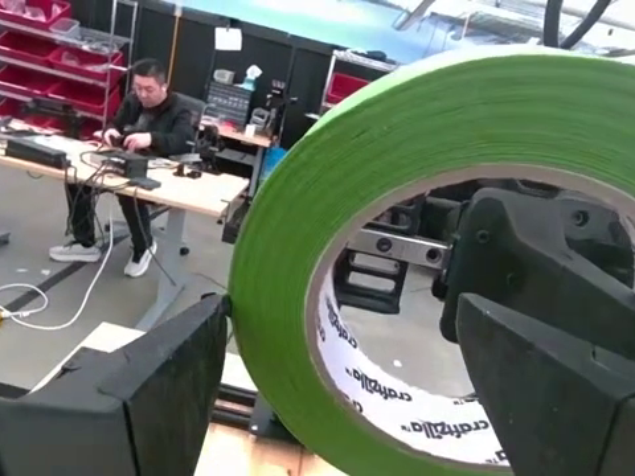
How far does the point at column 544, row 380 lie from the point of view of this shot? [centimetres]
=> Roughly 7.5 centimetres from the viewpoint.
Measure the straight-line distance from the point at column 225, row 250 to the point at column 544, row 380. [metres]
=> Best guess: 3.529 metres.
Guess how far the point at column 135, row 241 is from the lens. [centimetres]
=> Around 258.3 centimetres.
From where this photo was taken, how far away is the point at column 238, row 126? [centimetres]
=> About 470.5 centimetres.
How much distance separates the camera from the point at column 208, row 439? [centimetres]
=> The depth is 64.9 centimetres.
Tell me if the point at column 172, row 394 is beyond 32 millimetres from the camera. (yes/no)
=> Yes.
